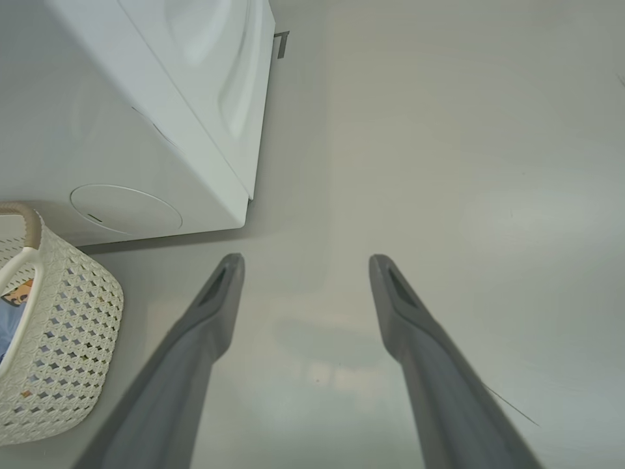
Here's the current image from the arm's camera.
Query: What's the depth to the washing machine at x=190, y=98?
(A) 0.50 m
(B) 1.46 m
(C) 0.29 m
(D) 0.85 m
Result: (C) 0.29 m
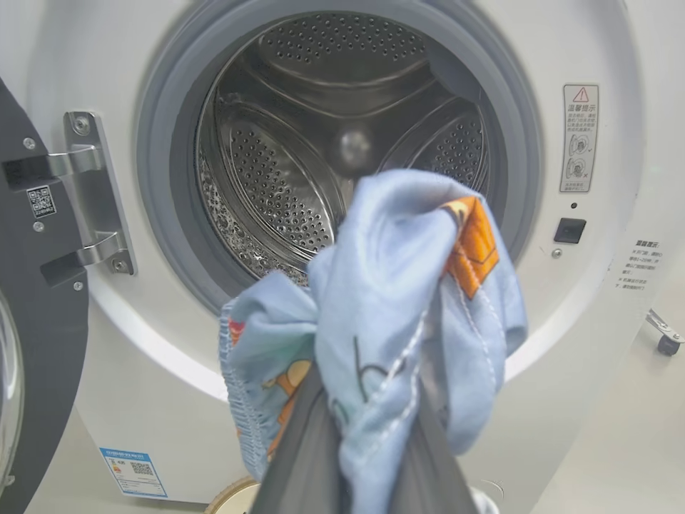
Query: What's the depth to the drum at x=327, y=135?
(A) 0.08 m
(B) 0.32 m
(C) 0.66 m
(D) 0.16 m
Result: (B) 0.32 m
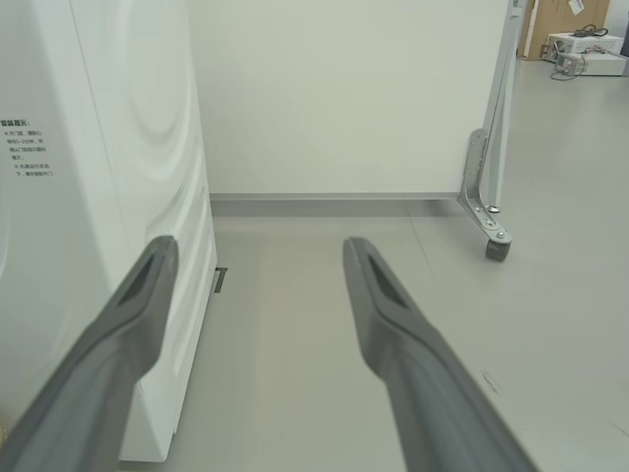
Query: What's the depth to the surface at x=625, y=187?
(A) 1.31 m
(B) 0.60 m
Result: (A) 1.31 m
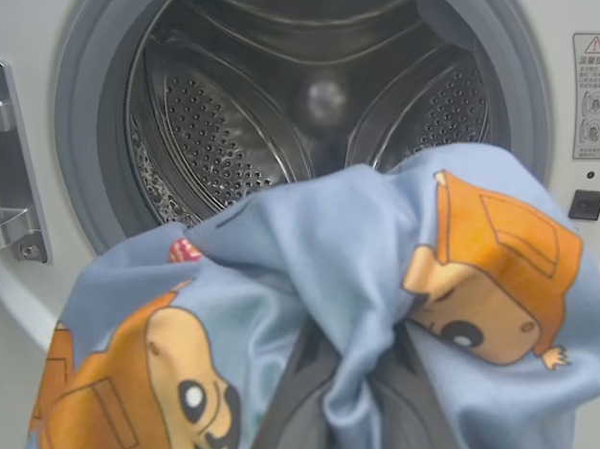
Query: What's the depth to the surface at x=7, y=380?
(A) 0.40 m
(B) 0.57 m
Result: (A) 0.40 m
